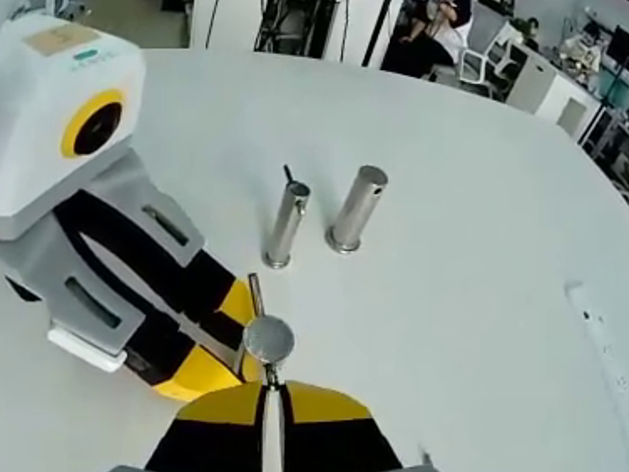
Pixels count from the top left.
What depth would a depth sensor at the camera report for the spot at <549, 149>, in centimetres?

about 60.2cm

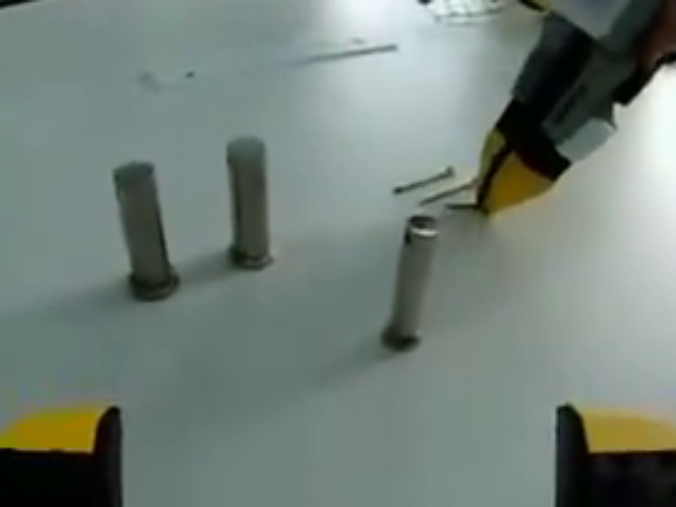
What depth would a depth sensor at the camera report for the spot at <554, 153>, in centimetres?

about 26.7cm

